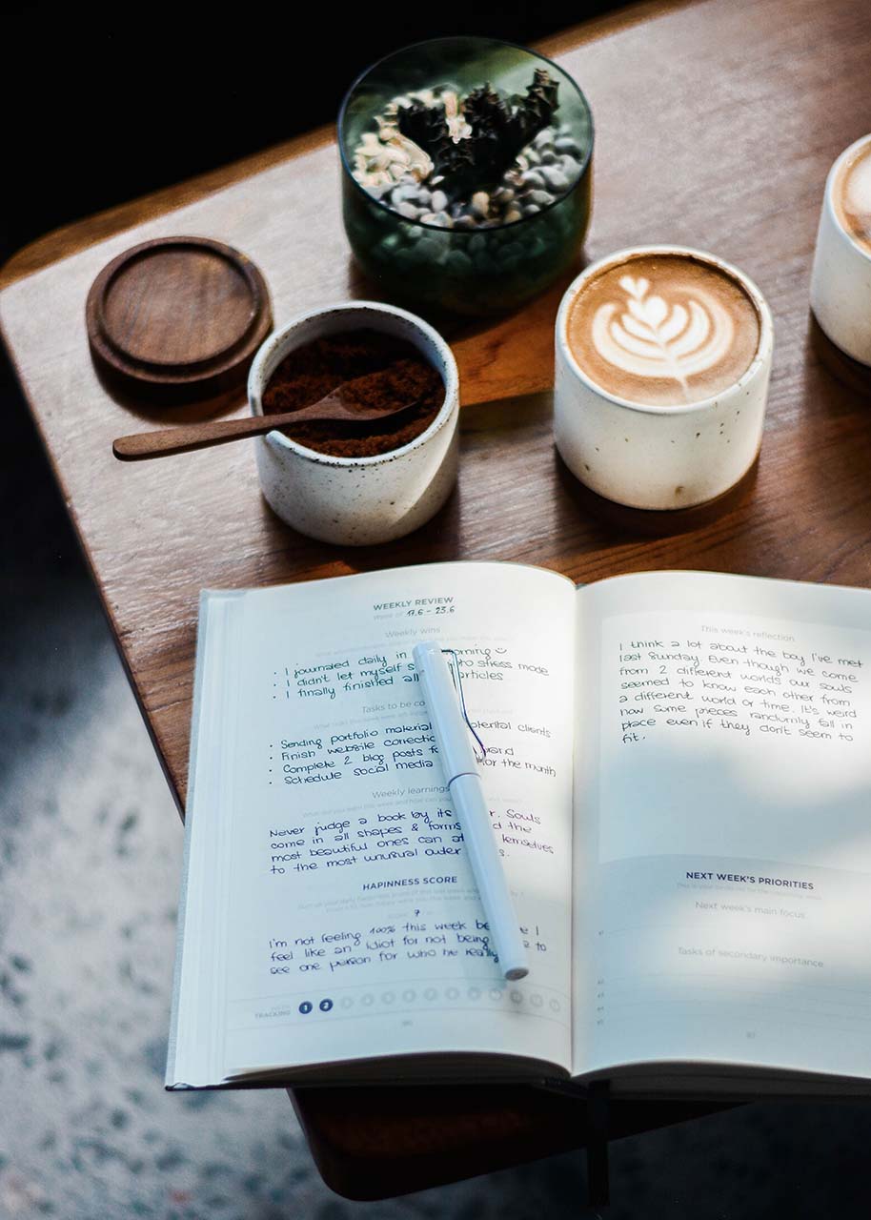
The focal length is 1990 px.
[request] Please work out how wide the white pen is. No need to be exact.
[reply] About 1 centimetre across.
[request] Please work out how wide the journal page at pixel (374, 827) is. No need to be exact.
[reply] About 14 centimetres across.
[request] Please work out how wide the glass planter is. No need to be exact.
[reply] About 12 centimetres across.
[request] Please work out how wide the ceramic bowl is. No need to be exact.
[reply] About 8 centimetres across.
[request] Please work out how wide the cappuccino cup at pixel (661, 377) is. No need to be exact.
[reply] About 9 centimetres across.
